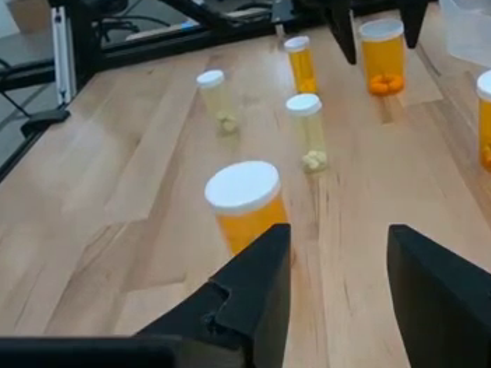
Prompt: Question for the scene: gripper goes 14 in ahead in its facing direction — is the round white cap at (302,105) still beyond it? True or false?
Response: false

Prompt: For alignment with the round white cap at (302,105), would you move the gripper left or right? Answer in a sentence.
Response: Relative to the end effector, the round white cap at (302,105) falls on the left.

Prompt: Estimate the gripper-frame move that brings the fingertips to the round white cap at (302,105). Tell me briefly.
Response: It's 0.5 in left, 1.0 in down and 9.6 in forward.

